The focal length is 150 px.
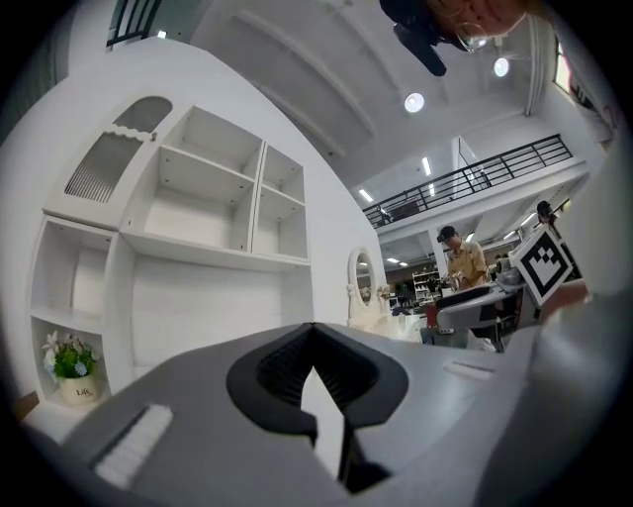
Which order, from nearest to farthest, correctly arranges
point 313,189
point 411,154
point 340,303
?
1. point 340,303
2. point 313,189
3. point 411,154

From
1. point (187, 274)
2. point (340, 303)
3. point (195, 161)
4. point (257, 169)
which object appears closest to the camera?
point (195, 161)

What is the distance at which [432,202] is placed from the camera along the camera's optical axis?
11.306 feet

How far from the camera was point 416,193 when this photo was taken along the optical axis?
3.860m

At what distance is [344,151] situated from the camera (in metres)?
4.781

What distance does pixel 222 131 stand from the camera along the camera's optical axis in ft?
1.809

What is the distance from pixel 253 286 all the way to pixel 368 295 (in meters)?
1.419

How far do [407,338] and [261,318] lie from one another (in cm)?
110.2

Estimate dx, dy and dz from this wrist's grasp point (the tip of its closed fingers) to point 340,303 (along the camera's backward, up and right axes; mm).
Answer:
(-1083, -380, 222)

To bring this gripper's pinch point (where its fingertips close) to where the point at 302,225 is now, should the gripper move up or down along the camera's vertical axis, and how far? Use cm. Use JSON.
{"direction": "up", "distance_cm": 18.6}

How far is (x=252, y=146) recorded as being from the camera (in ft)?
2.207

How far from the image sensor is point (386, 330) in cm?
113.9

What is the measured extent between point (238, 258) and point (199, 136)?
691 mm

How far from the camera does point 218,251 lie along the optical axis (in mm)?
405

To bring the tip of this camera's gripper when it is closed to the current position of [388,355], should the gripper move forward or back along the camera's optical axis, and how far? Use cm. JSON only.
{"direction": "back", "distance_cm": 4.9}

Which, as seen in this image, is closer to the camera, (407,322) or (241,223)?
(241,223)

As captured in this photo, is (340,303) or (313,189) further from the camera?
(313,189)

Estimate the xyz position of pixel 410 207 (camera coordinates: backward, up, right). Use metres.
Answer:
(-3.880, 1.306, 2.903)

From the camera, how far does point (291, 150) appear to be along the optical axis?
124.2 cm

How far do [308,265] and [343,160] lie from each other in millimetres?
5649

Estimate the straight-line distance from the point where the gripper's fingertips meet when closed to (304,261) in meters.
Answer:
0.550

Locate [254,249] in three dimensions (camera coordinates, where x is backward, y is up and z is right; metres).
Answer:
(-0.500, 0.008, -0.203)

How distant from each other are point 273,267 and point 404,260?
7165 mm

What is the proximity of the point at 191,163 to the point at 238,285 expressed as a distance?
54.7 cm

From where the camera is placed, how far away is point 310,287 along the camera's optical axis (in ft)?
2.167

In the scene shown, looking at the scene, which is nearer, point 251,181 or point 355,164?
point 251,181

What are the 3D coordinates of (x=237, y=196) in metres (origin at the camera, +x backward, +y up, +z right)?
(-0.629, 0.255, -0.349)
